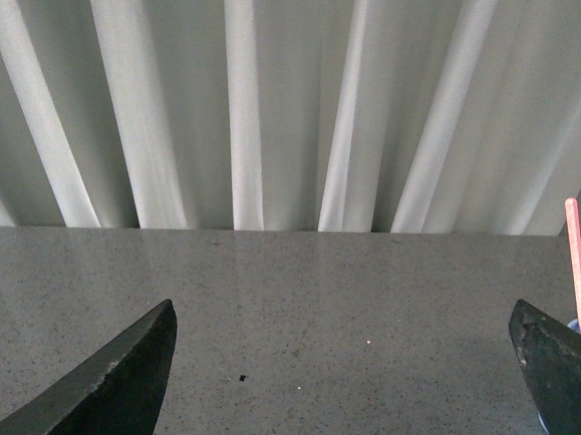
Q: Judge whether pixel (89, 171) lies more than 100 cm away from the camera. Return a boolean.
A: False
Q: How far do you reckon pixel (315, 267) is from pixel (407, 425)? Give it in cm. Answer in a sentence.
A: The real-world distance between pixel (315, 267) and pixel (407, 425) is approximately 25.1 cm.
Q: How much distance separates the camera from pixel (407, 425)? Give it in cm. Answer in a sentence.
A: Relative to the camera, pixel (407, 425) sits at a depth of 35.4 cm.
Q: Camera distance of pixel (131, 185)? Give it in cm. Tell me briefly.
A: From the lens, pixel (131, 185) is about 60.4 cm away.
Q: Camera-wise, pixel (137, 4) or pixel (431, 391), which is closer? Answer in a sentence.
A: For pixel (137, 4) versus pixel (431, 391), closer to the camera is pixel (431, 391).
Q: Estimate the distance that separates pixel (431, 391) and pixel (131, 185). Give it in cm. Answer in a sentence.
A: The real-world distance between pixel (431, 391) and pixel (131, 185) is approximately 48.7 cm.
